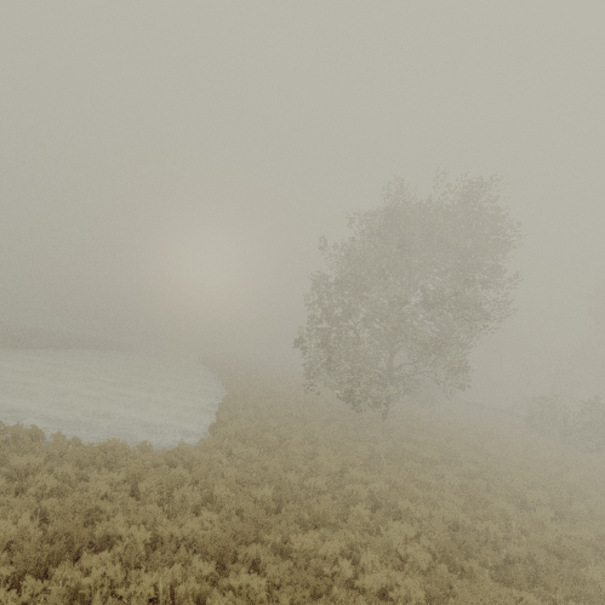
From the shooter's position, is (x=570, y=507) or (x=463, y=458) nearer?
(x=570, y=507)

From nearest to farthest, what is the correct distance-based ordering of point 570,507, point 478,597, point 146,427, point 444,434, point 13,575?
point 13,575 < point 478,597 < point 570,507 < point 146,427 < point 444,434

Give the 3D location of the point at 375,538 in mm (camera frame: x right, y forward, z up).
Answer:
(1477, 7731, -4888)

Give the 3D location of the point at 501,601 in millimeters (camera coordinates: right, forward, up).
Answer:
(3462, 6645, -5268)

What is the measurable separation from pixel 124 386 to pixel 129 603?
2154cm

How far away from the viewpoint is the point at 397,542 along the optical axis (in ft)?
25.9

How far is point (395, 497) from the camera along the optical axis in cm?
1110

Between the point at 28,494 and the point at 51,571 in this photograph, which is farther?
the point at 28,494

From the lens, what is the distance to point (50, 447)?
9.93 meters

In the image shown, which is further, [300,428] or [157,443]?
[300,428]

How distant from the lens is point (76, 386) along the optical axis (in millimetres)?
21645

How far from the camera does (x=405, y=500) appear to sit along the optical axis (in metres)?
9.90

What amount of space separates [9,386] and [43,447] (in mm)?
11697

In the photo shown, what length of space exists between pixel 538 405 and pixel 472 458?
52.8 feet

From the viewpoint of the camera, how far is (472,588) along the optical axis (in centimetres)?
688

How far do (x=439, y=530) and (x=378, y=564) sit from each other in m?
3.00

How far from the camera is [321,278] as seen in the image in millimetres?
22792

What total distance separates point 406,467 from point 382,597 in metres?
8.05

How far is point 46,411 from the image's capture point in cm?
1507

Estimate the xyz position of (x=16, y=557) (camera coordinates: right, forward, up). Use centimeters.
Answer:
(-434, 532, -387)

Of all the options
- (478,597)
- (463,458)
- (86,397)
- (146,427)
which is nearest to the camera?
(478,597)
